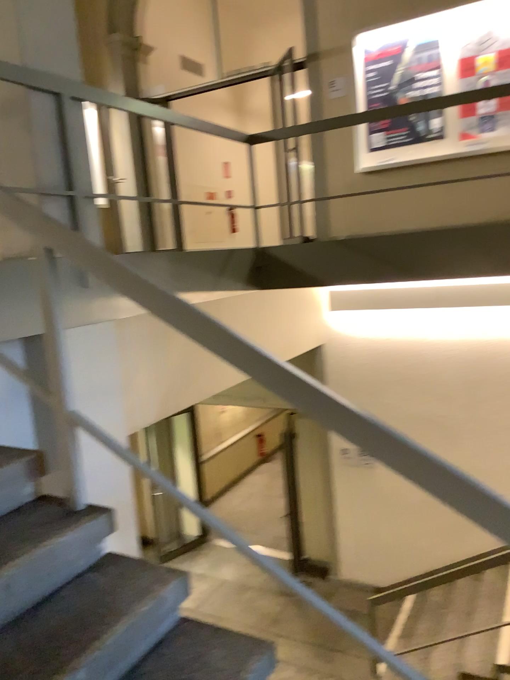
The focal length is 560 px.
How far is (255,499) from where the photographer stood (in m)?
1.59

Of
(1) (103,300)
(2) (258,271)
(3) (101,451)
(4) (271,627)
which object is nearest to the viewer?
(4) (271,627)

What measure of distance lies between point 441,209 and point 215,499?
3.32 m

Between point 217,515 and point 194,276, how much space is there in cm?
229

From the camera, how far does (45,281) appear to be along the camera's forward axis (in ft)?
7.26

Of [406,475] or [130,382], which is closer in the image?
[406,475]

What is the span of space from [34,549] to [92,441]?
361 mm

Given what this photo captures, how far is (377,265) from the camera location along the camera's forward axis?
4199 mm

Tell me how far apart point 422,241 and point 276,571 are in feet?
11.1

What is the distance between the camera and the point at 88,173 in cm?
295

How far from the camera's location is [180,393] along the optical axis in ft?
13.9

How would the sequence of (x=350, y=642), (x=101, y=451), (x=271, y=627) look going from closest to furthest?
(x=350, y=642), (x=271, y=627), (x=101, y=451)

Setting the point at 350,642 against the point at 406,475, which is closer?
the point at 406,475

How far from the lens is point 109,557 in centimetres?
183

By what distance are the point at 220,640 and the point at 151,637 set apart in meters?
0.20

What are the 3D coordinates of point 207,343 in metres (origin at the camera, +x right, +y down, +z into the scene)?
(-0.12, 0.03, 1.40)

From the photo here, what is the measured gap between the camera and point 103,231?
10.3ft

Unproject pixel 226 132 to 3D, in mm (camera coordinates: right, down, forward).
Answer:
(-213, -1515, 4285)

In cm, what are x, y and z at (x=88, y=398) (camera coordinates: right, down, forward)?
(-93, 37, 316)

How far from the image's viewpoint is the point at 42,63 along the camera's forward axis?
9.07ft

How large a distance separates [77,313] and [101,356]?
0.34m

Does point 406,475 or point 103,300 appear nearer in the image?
point 406,475

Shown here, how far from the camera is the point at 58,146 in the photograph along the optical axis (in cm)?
282
